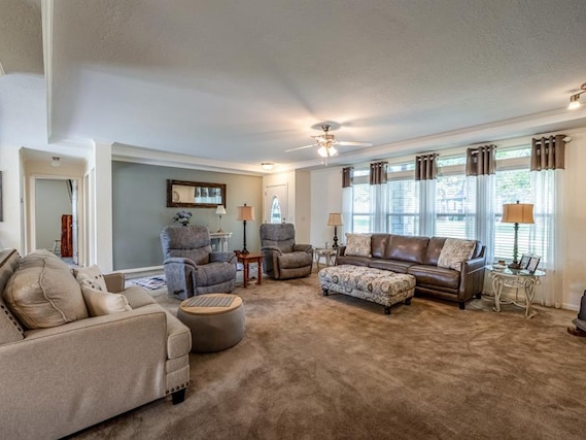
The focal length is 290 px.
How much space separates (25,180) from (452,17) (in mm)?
7962

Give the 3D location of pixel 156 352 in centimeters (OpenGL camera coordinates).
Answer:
(-87, -84, -185)

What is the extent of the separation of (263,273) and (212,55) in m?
4.33

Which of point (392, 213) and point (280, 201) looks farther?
point (280, 201)

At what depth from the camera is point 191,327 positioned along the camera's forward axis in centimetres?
260

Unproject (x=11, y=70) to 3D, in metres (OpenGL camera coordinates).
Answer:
(-2.41, 1.28, -2.48)

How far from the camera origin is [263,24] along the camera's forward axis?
6.16ft

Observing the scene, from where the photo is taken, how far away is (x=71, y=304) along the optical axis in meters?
1.75

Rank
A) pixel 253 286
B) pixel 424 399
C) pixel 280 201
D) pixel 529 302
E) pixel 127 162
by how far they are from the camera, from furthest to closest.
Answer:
pixel 280 201 → pixel 127 162 → pixel 253 286 → pixel 529 302 → pixel 424 399

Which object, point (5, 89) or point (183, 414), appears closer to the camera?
point (183, 414)

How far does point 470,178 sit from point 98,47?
16.6 feet

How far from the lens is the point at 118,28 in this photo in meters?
1.92

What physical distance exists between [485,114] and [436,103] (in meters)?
0.91

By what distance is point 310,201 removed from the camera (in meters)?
7.48

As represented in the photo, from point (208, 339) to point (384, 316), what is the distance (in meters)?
2.12

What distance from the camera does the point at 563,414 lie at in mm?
1886

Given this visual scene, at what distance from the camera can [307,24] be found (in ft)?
6.15

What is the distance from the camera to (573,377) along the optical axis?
2305mm

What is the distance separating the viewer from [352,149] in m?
5.70

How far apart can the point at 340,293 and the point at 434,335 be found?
60.7 inches

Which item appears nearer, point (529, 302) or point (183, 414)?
point (183, 414)

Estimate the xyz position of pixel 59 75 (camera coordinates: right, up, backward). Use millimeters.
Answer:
(-2043, 1260, -2532)

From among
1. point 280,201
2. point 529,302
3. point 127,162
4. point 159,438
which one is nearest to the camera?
point 159,438
